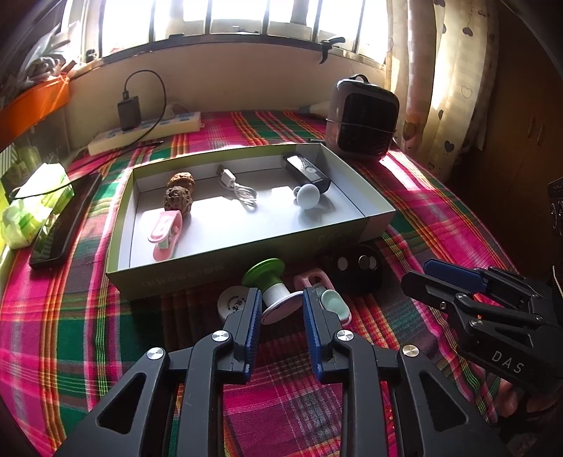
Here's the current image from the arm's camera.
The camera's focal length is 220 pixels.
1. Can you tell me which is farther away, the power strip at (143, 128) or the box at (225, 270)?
the power strip
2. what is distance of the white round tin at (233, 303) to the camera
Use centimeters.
about 12.9 centimeters
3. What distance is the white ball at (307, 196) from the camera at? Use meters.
about 0.213 meters
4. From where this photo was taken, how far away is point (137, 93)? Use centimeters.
about 34.6 centimeters
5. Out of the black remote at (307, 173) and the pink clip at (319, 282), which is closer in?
the pink clip
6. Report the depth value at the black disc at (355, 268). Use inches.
about 6.3 inches
